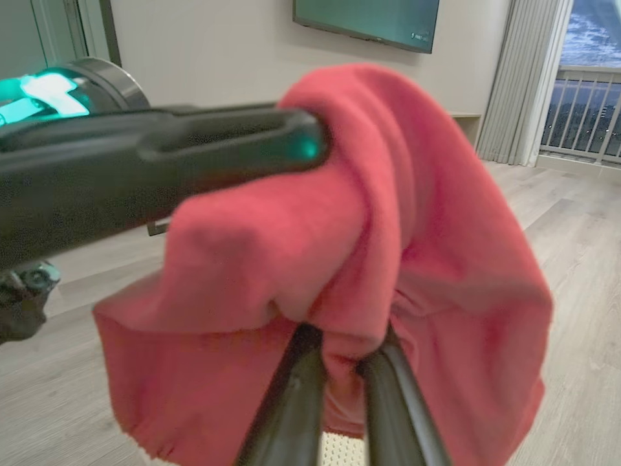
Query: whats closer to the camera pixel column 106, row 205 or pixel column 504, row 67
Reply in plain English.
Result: In this photo, of pixel column 106, row 205 and pixel column 504, row 67, the one closer to the camera is pixel column 106, row 205.
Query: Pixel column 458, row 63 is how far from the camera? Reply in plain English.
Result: The depth of pixel column 458, row 63 is 261 cm.
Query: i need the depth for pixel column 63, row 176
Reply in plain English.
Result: Pixel column 63, row 176 is at a depth of 7 cm.
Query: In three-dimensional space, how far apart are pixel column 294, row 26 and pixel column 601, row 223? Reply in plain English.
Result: The real-world distance between pixel column 294, row 26 and pixel column 601, row 223 is approximately 200 cm.
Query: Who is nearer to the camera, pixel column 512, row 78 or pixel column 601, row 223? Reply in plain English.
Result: Between pixel column 601, row 223 and pixel column 512, row 78, the nearer to the camera turns out to be pixel column 601, row 223.
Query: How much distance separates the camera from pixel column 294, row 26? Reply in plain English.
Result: The scene depth at pixel column 294, row 26 is 150 cm.
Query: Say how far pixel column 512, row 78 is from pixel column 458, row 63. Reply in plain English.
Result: The distance separating pixel column 512, row 78 and pixel column 458, row 63 is roughly 86 cm.
